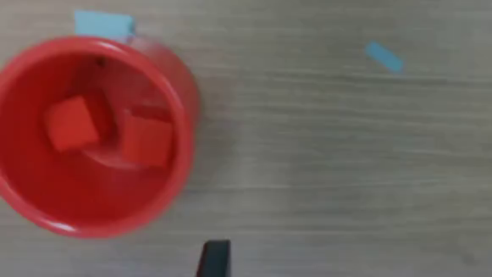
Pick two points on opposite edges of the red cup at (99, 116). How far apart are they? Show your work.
True span ≈ 9.2 cm
Edge pixels: (99, 38), (99, 236)
Span in pixels = 236 - 38 = 198 px
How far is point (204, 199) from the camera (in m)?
0.316
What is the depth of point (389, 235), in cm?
31.9
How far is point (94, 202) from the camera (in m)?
0.264
